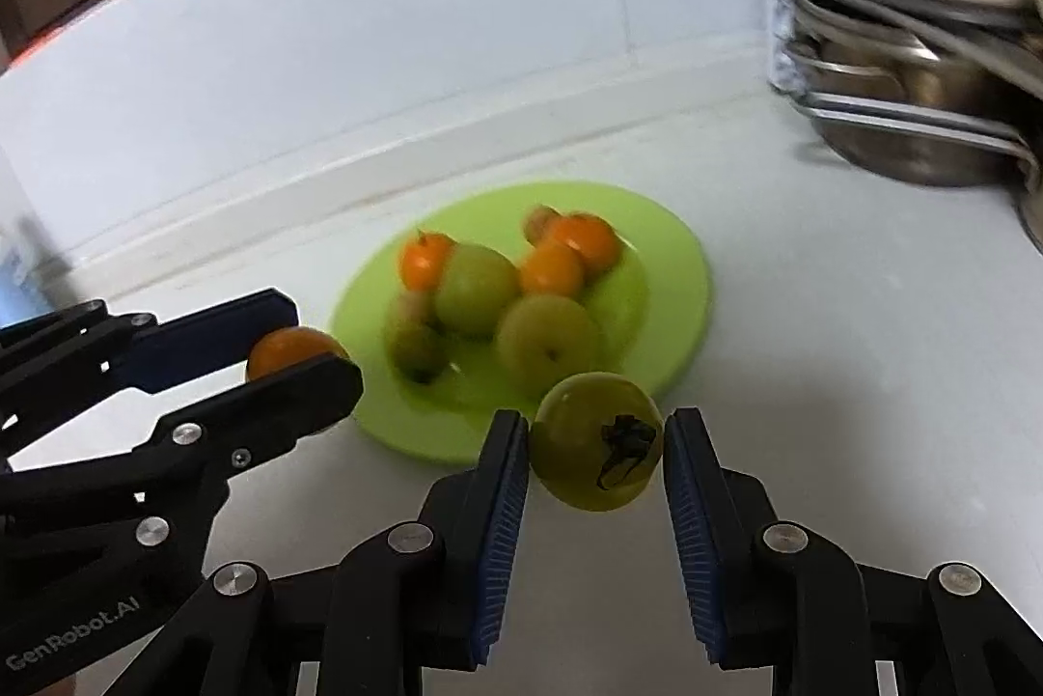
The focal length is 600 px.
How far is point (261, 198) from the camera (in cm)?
44.4
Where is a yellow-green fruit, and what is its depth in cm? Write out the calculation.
Pixel: (594, 439)
Edge pixels: (566, 502), (626, 377)
Span in the image = √((626 − 566)² + (502 − 377)²) = 139 px
True span ≈ 2.9 cm
Distance from the camera = focal length × true span ÷ span in the image = 600 × 2.9 ÷ 139 = 12.5 cm
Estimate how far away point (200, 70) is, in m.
0.38
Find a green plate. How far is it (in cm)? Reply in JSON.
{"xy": [647, 304], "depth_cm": 31.9}
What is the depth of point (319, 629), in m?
0.06
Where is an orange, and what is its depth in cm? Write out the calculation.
Pixel: (551, 269)
Edge pixels: (520, 265), (585, 272)
Span in the image = √((585 − 520)² + (272 − 265)²) = 65 px
True span ≈ 3.3 cm
Distance from the camera = focal length × true span ÷ span in the image = 600 × 3.3 ÷ 65 = 30.5 cm
